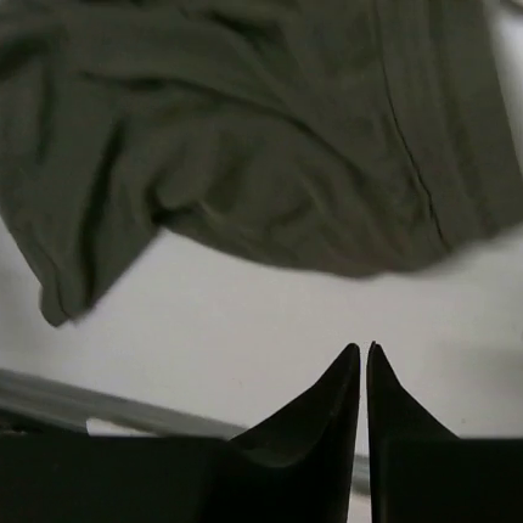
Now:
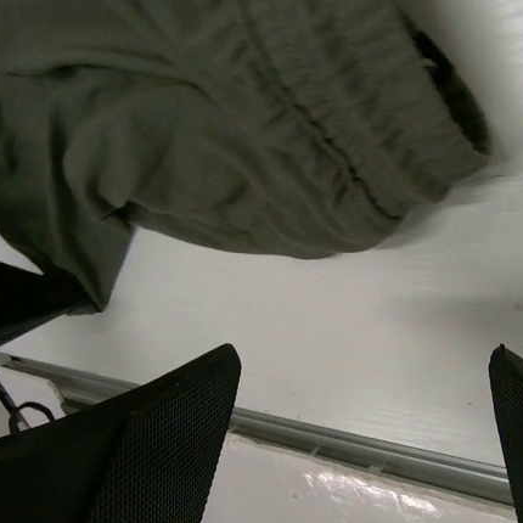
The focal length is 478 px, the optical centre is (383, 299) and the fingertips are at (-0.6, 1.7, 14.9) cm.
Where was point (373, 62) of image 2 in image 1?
[478, 131]
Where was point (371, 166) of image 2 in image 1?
[448, 205]
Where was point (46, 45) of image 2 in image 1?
[142, 58]
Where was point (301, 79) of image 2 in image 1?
[415, 132]
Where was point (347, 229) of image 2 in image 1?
[410, 251]
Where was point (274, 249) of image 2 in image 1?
[315, 266]
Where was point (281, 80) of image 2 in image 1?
[400, 130]
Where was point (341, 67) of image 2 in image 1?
[452, 130]
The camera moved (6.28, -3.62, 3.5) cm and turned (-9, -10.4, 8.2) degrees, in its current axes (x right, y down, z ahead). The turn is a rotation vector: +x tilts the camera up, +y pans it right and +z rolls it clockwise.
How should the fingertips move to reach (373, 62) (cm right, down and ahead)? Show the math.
In image 1: (478, 131)
Lens distortion: small
Without the rotation = (478, 131) rotated by (9, 10.4, -8.2) degrees = (549, 9)
Shift in x = 549 - 373 = 176 px
Pixels from centre = 549 - 383 = 166 px
Depth = (focal length × move right - pixels from centre × move ahead) / shift = (478 × 6.28 - 166 × 3.5) / 176 = (3001.84 - 581) / 176 = 2420.84 / 176 = 13.8 cm
Right of the camera = (x - centre x) × depth / focal length = (373 - 383) × 13.8 / 478 = -0.3 cm
Down from the camera = (y - centre y) × depth / focal length = (62 - 299) × 13.8 / 478 = -6.8 cm
From the fingertips = (right, down, depth) - fingertips = (-0.3, -6.8, 13.8) - (-0.6, 1.7, 14.9) = (0.3, -8.5, -1.1) cm
Between the fingers? no
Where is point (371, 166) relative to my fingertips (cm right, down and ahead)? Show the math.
In image 1: (448, 205)
Lens distortion: small
Without the rotation = (448, 205) rotated by (9, 10.4, -8.2) degrees = (524, 102)
Shift in x = 524 - 371 = 153 px
Pixels from centre = 524 - 383 = 141 px
Depth = (focal length × move right - pixels from centre × move ahead) / shift = (478 × 6.28 - 141 × 3.5) / 153 = (3001.84 - 493.5) / 153 = 2508.34 / 153 = 16.4 cm
Right of the camera = (x - centre x) × depth / focal length = (371 - 383) × 16.4 / 478 = -0.4 cm
Down from the camera = (y - centre y) × depth / focal length = (166 - 299) × 16.4 / 478 = -4.6 cm
From the fingertips = (right, down, depth) - fingertips = (-0.4, -4.6, 16.4) - (-0.6, 1.7, 14.9) = (0.2, -6.3, 1.5) cm
Between the fingers? no
